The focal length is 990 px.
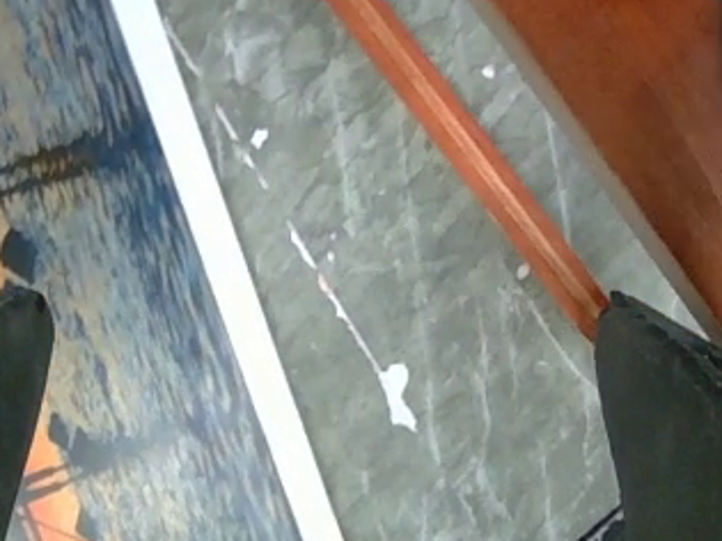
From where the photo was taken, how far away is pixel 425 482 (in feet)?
1.53

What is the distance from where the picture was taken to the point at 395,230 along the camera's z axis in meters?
0.44

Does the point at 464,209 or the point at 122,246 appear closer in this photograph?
the point at 122,246

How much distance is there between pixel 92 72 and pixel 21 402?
0.26 metres

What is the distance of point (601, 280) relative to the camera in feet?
1.59

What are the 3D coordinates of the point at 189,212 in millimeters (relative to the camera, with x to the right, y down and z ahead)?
(-70, -24, 400)

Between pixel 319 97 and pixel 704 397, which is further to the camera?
pixel 319 97

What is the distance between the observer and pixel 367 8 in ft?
1.36

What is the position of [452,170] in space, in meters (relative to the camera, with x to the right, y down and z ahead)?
(0.042, -0.046, 0.449)

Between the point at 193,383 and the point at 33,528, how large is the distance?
8.3 cm

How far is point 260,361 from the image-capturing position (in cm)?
42.1

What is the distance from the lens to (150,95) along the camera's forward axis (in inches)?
15.26

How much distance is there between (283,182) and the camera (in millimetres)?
421

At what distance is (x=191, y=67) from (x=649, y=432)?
31.5 centimetres

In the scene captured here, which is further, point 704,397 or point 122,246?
point 122,246

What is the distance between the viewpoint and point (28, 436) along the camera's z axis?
0.465ft

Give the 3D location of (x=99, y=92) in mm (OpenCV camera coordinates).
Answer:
(-102, -70, 382)

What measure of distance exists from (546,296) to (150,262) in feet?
0.62

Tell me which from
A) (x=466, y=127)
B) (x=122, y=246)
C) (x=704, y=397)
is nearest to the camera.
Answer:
(x=704, y=397)

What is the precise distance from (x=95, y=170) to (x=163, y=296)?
58 mm

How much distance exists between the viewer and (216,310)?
1.348 feet

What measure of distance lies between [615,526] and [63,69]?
34.4cm

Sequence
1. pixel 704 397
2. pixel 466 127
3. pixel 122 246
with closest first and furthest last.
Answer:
1. pixel 704 397
2. pixel 122 246
3. pixel 466 127
